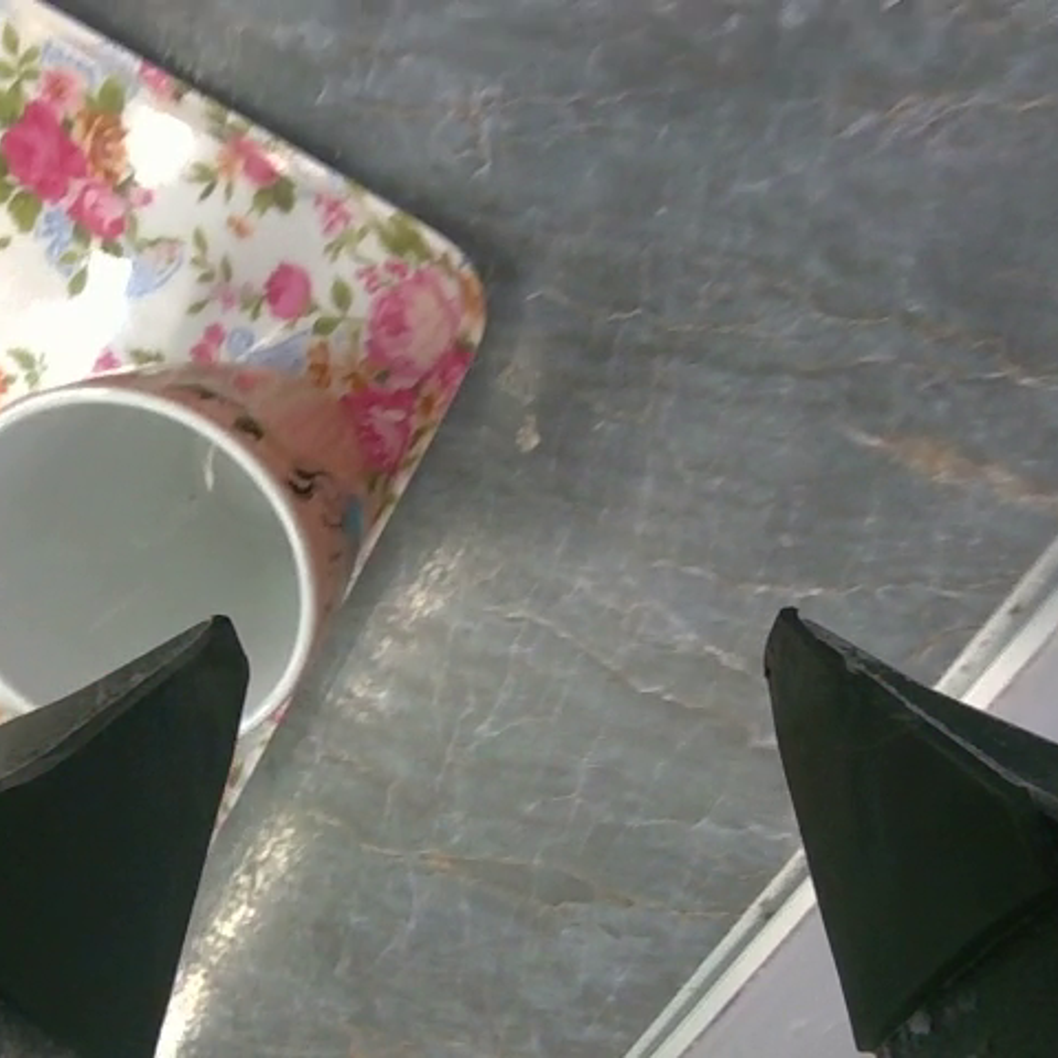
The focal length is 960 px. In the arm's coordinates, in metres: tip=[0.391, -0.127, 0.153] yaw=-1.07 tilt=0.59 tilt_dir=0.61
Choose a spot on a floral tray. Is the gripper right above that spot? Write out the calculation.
Floral tray: pixel (7, 221)
Spot straight below the gripper: (543, 447)
Gap right in the image: about -0.158 m
Gap up in the image: about 0.066 m
Image right, in the arm's axes = (cos(yaw), sin(yaw)) = (cos(-1.07), sin(-1.07)) = (0.480, -0.877)
Image up, in the arm's axes = (-sin(yaw), cos(yaw)) = (0.877, 0.480)
Move = gap right * image right + gap up * image up = -0.158 * (0.480, -0.877) + 0.066 * (0.877, 0.480) = (-0.018, 0.170) m
Target = tip + move = (0.391, -0.127) + (-0.018, 0.170) = (0.373, 0.043) m
Length of the move = sqrt((-0.018)^2 + 0.170^2) = 0.171 m
Lined up (within 0.02 m)? 0.171 >= 0.02, so no
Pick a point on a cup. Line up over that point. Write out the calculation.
Cup: pixel (144, 505)
Spot straight below the gripper: (543, 447)
Gap right in the image: about -0.105 m
Gap up in the image: about -0.008 m
Image right, in the arm's axes = (cos(yaw), sin(yaw)) = (cos(-1.07), sin(-1.07)) = (0.480, -0.877)
Image up, in the arm's axes = (-sin(yaw), cos(yaw)) = (0.877, 0.480)
Move = gap right * image right + gap up * image up = -0.105 * (0.480, -0.877) + (-0.008) * (0.877, 0.480) = (-0.057, 0.088) m
Target = tip + move = (0.391, -0.127) + (-0.057, 0.088) = (0.334, -0.039) m
Length of the move = sqrt((-0.057)^2 + 0.088^2) = 0.105 m
Already lined up (within 0.02 m)? 0.105 >= 0.02, so no
